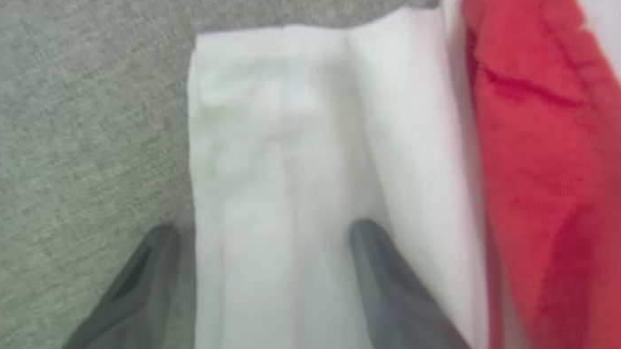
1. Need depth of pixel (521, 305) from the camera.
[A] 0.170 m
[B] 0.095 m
[B]
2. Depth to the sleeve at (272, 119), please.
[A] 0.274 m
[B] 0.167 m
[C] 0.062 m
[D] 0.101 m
[D]
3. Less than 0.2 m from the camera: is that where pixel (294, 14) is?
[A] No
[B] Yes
[B]
